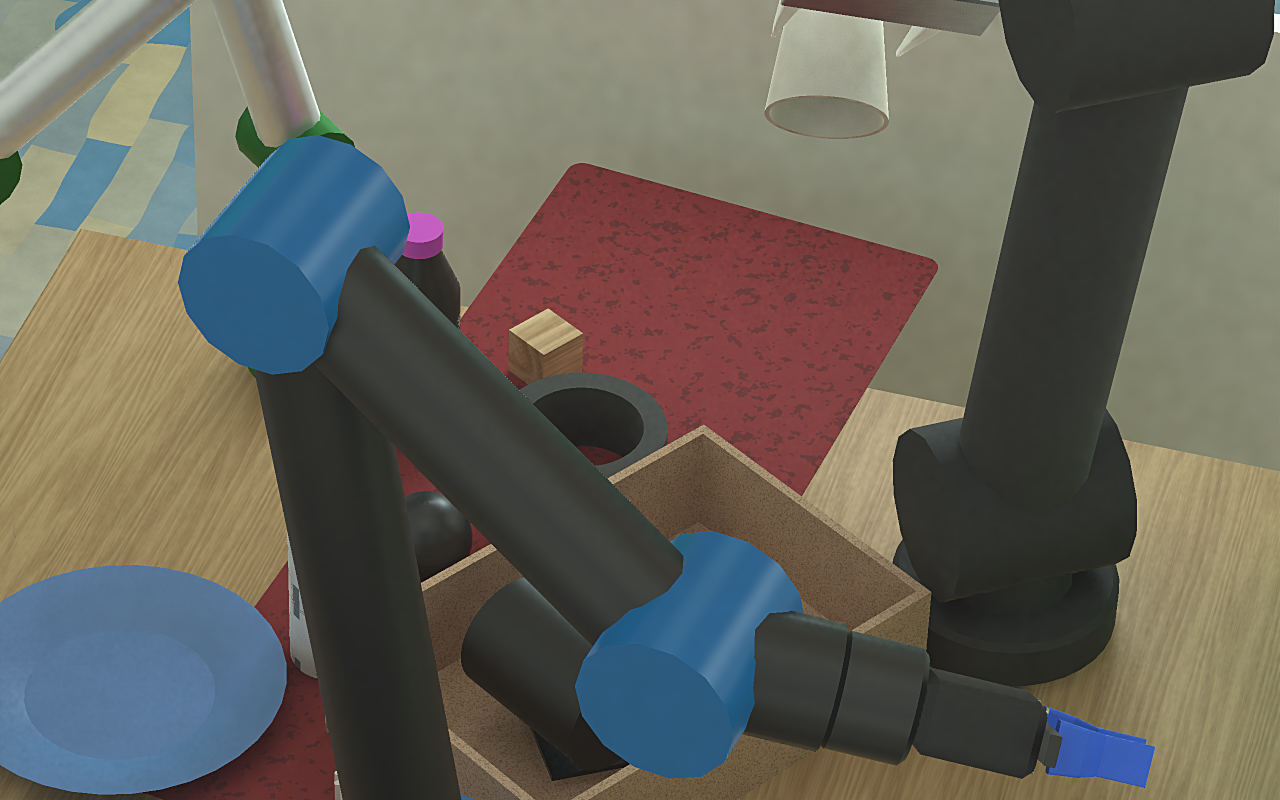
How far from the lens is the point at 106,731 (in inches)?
114.55

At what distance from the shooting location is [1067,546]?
2923mm

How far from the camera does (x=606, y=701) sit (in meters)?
2.369

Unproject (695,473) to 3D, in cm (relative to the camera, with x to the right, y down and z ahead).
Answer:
(3.4, 4.5, 304.1)

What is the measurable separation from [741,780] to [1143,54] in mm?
539

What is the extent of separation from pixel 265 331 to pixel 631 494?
621 millimetres

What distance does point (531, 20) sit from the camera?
3.384 metres

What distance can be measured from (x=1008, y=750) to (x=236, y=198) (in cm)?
46.5

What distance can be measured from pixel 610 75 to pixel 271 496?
471 mm

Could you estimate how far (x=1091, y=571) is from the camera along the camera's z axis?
2.999 meters

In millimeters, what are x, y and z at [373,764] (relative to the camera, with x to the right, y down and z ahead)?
(-140, 192, 2595)

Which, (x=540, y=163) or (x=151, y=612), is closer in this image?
(x=151, y=612)

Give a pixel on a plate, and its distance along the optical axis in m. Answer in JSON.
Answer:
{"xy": [132, 679], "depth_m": 2.944}

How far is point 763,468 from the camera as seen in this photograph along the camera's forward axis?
3001mm

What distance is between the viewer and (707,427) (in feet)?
9.937

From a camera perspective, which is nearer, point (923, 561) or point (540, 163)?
point (923, 561)

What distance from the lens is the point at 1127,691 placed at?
2.969m
